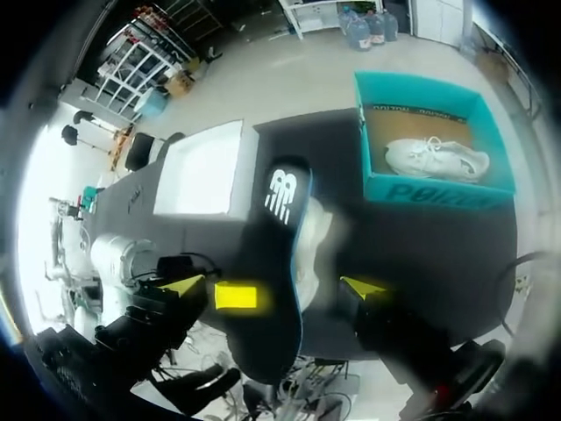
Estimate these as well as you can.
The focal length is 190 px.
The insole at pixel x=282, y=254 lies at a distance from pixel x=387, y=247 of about 13 in.
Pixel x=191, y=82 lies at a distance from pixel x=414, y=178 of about 136 in.
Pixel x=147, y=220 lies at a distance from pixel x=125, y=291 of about 28 in.
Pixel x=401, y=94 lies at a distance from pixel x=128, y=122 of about 208 in.
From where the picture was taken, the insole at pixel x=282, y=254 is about 6 in away.
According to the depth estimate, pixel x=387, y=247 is 15 in from the camera.
